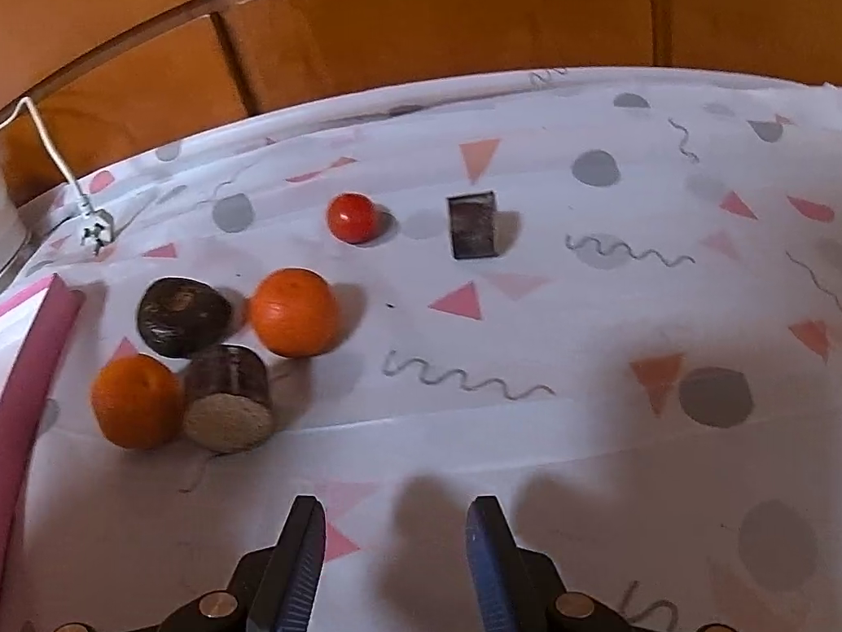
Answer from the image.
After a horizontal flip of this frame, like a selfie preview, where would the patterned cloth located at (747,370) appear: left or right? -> left
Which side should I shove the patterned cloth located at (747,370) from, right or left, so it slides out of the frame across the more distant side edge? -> right
